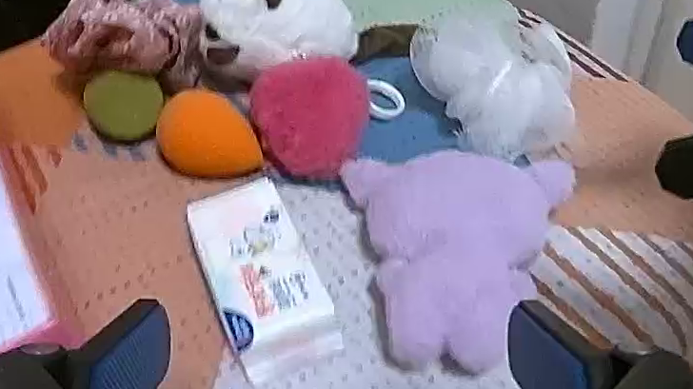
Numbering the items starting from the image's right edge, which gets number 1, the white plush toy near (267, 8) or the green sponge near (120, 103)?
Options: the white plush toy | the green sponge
the white plush toy
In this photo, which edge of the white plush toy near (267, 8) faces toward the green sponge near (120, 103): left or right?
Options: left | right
left
